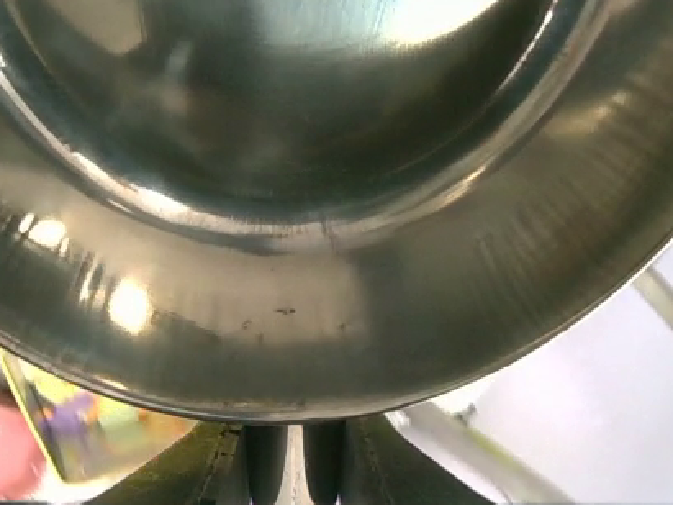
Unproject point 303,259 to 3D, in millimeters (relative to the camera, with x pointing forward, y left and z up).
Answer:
(111, 6, -1)

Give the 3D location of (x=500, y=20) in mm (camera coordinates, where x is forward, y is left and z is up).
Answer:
(104, -25, 36)

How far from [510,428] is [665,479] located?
0.609ft

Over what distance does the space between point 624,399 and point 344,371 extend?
2.070ft

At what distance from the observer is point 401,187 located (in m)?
0.114

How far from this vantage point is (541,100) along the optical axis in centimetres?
10.8

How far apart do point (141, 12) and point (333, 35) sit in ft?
0.097

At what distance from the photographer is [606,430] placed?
659 mm

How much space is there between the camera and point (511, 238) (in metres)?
0.107

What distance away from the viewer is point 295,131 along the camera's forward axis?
0.359 ft

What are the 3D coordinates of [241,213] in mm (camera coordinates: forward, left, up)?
(113, 17, 7)

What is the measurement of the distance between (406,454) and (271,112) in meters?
0.059

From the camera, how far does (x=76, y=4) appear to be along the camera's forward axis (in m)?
0.099

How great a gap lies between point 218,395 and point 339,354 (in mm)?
20

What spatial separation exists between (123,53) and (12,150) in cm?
2.3

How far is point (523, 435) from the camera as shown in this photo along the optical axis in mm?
742

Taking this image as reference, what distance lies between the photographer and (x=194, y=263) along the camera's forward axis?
0.352 ft

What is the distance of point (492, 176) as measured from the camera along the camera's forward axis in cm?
11.1
